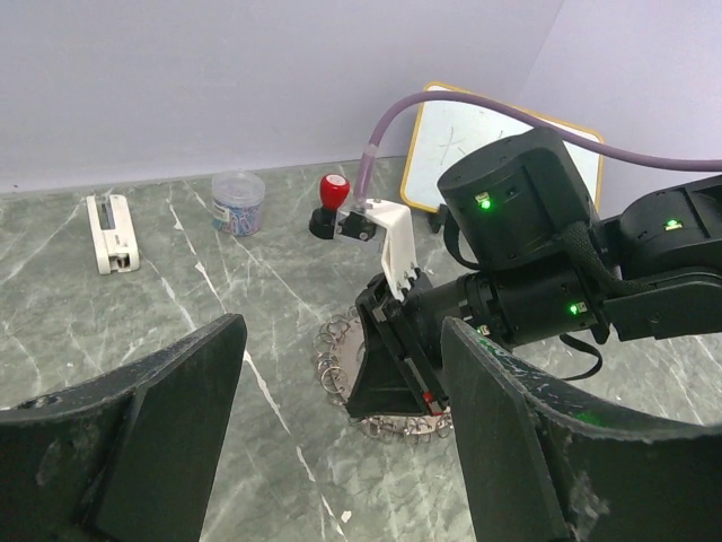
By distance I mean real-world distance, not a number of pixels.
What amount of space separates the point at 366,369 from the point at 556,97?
2.273 ft

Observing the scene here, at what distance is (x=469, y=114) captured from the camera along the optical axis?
2.191 feet

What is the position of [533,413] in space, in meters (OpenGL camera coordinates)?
(0.031, -0.025, -0.078)

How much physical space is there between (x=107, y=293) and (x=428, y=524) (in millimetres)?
347

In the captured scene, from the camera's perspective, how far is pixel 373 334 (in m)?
0.32

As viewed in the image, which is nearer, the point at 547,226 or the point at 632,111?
the point at 547,226

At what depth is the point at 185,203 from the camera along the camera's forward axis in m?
0.54

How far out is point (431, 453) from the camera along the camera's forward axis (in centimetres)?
37.5

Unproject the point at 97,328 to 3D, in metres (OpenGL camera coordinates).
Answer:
(-0.230, -0.047, -0.385)

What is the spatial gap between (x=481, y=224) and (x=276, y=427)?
232 millimetres

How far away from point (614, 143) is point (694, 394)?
0.42 m

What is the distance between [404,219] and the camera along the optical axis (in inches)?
11.71

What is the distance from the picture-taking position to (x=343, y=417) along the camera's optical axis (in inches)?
14.98

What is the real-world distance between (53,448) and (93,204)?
1.545ft

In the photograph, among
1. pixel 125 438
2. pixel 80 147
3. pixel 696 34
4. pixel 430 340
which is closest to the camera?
pixel 125 438

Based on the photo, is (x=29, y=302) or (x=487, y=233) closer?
(x=487, y=233)

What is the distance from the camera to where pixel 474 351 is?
11.4 centimetres

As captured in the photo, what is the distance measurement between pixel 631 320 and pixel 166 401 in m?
0.23

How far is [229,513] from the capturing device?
0.997ft

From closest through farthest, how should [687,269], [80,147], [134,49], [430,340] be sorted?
[687,269] → [430,340] → [134,49] → [80,147]

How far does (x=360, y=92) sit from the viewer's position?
0.67 metres

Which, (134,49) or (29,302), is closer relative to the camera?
(29,302)

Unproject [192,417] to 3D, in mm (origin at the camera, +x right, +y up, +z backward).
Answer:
(-41, -35, -107)
